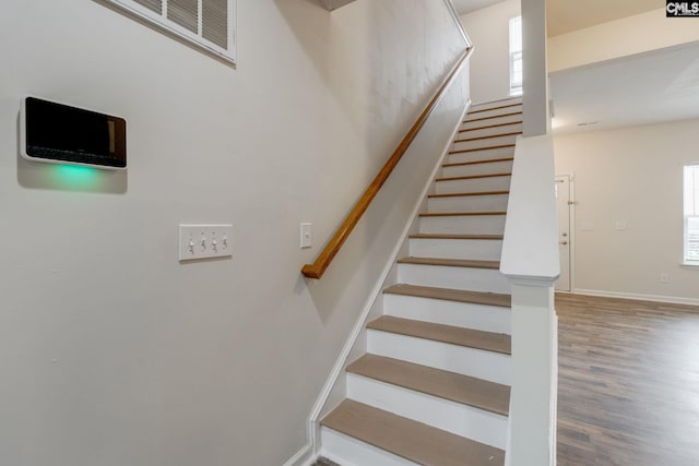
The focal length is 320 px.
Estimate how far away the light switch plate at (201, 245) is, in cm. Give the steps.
Edge pixels: (178, 242), (231, 242)
True size ≈ 18.5 cm
Apparent size = 231 − 178 = 53 px
Distance from the camera = focal length × true size ÷ apparent size = 320 × 18.5 ÷ 53 = 111.7 cm
